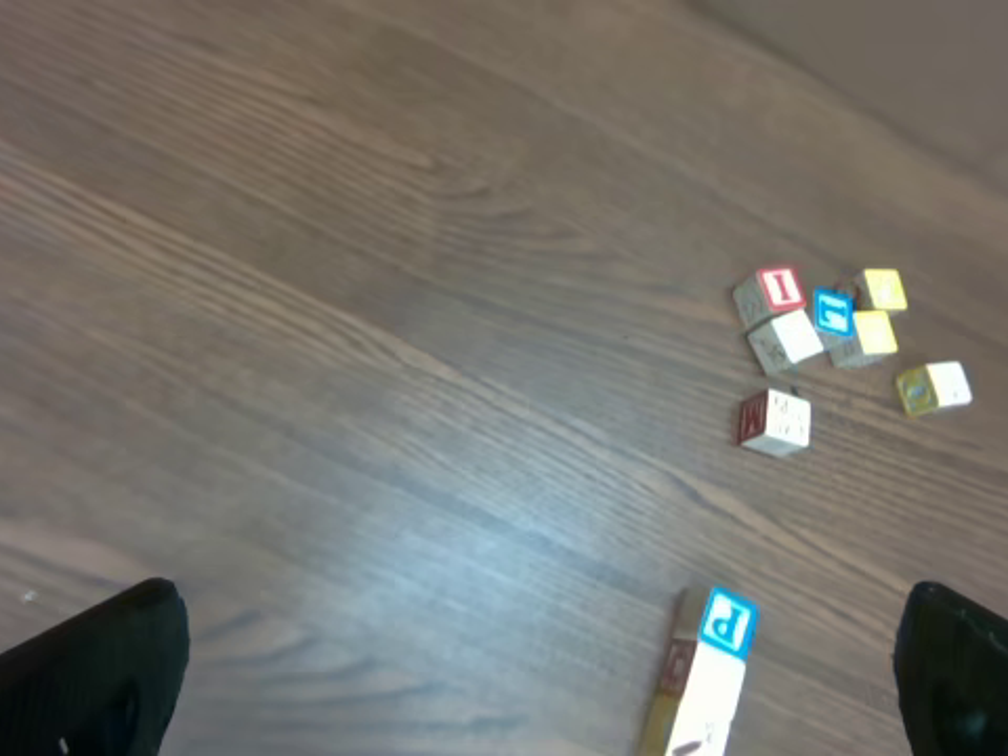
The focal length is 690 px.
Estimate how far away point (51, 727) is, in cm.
6.9
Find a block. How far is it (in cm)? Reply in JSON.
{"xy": [700, 685], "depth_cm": 35.1}
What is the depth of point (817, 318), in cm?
44.9
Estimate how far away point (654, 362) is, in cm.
43.8
